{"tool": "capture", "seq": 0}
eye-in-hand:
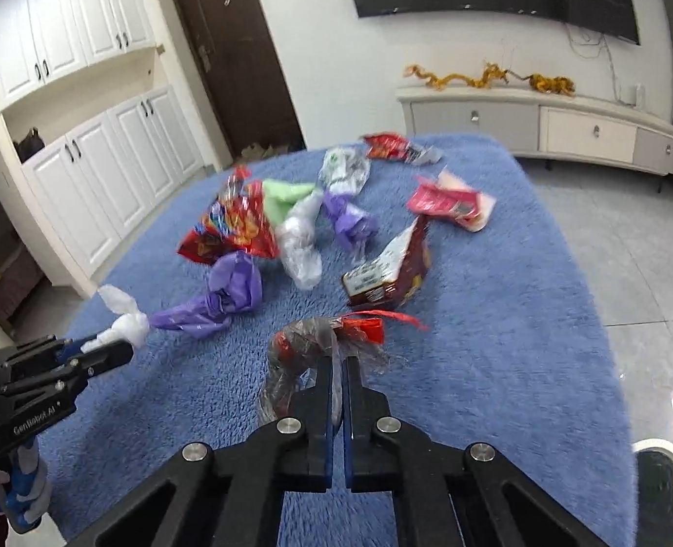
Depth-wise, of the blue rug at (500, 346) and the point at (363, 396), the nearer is the point at (363, 396).
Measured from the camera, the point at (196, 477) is 5.4 cm away.
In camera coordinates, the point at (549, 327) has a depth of 15.3 cm.
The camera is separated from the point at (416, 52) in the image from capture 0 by 113.6 cm.
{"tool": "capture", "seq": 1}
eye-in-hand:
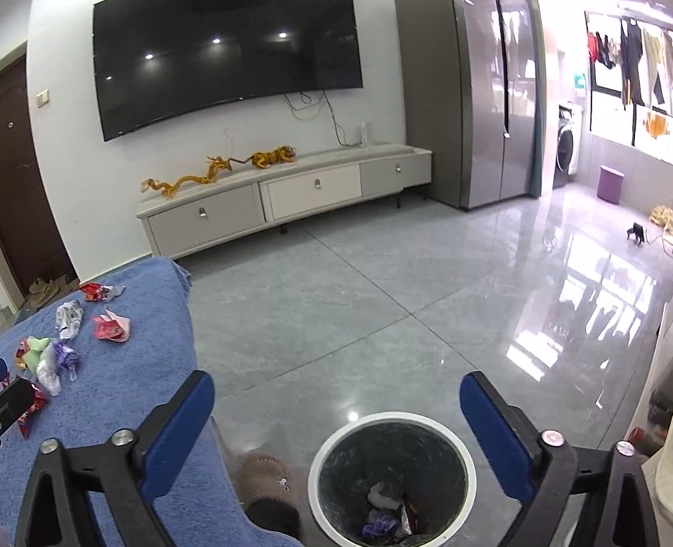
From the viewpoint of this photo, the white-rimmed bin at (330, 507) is 34.9 cm away.
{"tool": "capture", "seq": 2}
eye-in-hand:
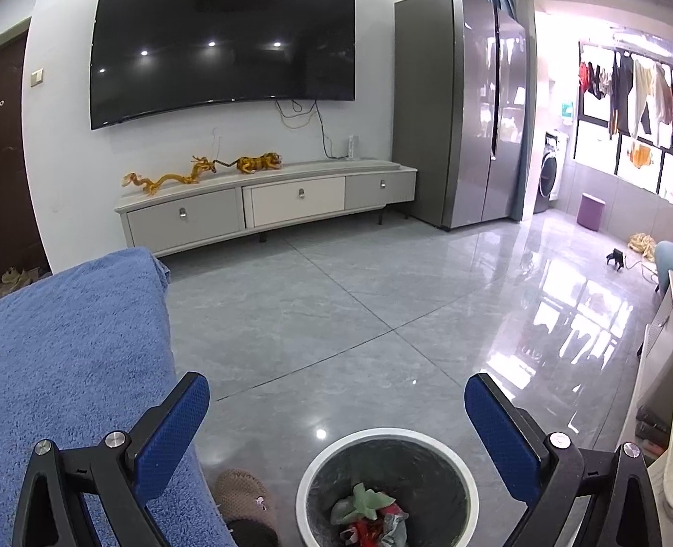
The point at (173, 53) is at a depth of 104.7 cm.
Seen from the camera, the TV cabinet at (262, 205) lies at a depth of 149.9 cm.
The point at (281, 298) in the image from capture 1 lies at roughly 120.6 cm from the camera.
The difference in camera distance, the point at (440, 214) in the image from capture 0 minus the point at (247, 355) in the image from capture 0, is 5.0 cm.
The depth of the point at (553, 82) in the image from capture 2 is 214.2 cm.
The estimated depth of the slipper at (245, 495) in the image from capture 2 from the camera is 44.8 cm.
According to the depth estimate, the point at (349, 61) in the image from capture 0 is 125.8 cm from the camera.
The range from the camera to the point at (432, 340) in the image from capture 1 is 92.9 cm.
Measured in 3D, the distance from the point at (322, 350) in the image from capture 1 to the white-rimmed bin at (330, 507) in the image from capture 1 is 60.4 cm.
